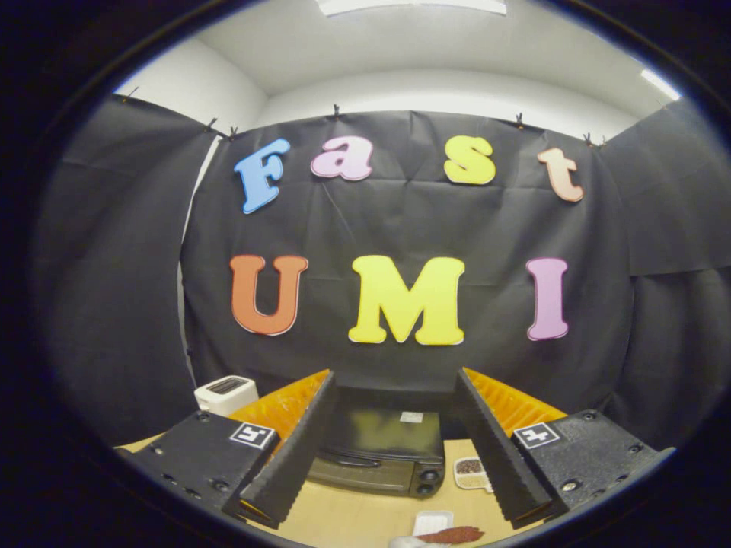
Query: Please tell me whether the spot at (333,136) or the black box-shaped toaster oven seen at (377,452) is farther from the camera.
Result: The spot at (333,136) is more distant.
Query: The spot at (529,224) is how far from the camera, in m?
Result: Maybe 0.660 meters.
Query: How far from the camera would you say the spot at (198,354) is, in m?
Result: 0.777 meters.
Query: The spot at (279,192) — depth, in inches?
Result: Estimated at 33.6 inches.
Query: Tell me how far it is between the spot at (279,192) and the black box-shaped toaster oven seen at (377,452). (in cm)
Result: Straight line: 95.9 centimeters.
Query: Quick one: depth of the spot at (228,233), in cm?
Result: It's about 85.5 centimeters away.
